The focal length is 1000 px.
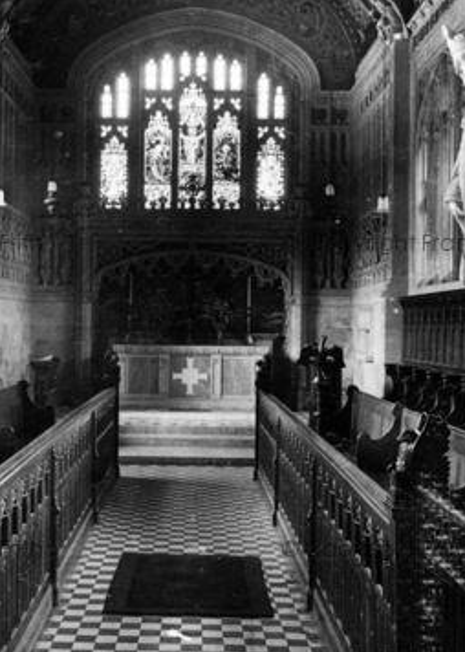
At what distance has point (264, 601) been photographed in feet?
24.6

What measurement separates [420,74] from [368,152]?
2.95 m

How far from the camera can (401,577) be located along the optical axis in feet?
14.6

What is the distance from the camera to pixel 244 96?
58.9 feet

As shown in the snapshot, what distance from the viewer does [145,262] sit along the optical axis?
18.2m

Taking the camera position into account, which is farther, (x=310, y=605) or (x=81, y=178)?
(x=81, y=178)

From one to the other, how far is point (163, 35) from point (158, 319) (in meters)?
5.14

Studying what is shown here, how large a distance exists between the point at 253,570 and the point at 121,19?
11.9 m

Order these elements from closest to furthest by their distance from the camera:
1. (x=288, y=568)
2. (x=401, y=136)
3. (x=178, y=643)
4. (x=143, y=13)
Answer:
(x=178, y=643), (x=288, y=568), (x=401, y=136), (x=143, y=13)

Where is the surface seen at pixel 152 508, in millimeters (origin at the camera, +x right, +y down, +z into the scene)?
(-843, 1901, 10699)

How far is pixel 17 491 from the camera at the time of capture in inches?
233

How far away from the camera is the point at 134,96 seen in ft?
58.7

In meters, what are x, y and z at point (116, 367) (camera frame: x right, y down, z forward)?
(-1.50, 0.53, 12.96)

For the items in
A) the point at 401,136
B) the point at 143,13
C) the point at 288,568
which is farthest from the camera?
the point at 143,13

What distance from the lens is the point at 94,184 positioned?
17877mm

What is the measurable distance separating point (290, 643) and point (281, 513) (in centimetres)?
329

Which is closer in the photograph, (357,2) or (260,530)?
(260,530)

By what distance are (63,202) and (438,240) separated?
7721mm

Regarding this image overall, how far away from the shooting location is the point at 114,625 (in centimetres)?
697

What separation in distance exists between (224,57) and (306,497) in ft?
38.2

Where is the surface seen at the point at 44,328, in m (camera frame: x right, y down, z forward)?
(-3.34, 0.05, 17.75)

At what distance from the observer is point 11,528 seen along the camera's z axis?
5921mm

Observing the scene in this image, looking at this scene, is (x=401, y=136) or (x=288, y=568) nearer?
(x=288, y=568)
